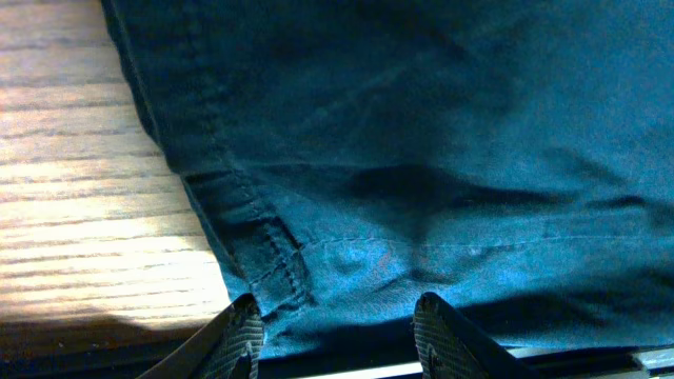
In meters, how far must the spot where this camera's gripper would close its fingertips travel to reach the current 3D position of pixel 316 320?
0.016

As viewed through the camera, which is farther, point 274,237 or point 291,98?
point 274,237

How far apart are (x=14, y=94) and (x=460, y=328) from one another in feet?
0.342

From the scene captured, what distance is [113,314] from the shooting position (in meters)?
0.107

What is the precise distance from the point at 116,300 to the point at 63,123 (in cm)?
5.7

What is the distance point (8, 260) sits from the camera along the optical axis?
0.093 meters

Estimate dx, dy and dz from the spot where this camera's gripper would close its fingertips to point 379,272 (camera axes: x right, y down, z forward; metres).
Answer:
(0.012, -0.010, 0.004)

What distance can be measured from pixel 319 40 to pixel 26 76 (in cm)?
6.0

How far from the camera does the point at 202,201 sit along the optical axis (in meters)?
0.083

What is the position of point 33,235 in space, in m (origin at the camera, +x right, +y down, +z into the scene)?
(-0.080, 0.012, 0.088)

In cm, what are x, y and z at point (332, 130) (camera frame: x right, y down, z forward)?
(-0.2, -1.3, 7.6)

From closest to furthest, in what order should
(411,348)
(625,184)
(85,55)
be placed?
(85,55)
(625,184)
(411,348)

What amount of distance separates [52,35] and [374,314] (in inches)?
4.11

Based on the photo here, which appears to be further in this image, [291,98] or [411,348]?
[411,348]

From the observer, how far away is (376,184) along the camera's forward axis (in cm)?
8.5

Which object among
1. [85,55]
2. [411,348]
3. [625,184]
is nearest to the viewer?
[85,55]

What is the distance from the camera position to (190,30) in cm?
6.2

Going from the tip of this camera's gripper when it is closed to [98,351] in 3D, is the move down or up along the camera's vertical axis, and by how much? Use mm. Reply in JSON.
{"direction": "down", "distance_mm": 21}

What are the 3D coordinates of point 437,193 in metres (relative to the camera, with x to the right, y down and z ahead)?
(0.025, 0.001, 0.087)

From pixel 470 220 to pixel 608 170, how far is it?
37 millimetres

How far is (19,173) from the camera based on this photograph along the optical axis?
7.9 centimetres

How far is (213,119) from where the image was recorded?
0.071 meters

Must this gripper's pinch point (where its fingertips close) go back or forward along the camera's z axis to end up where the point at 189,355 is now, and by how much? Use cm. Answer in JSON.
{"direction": "back", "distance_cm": 3.5}

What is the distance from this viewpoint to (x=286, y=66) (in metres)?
0.068

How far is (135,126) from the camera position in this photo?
0.075 meters

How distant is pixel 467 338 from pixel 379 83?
0.054 metres
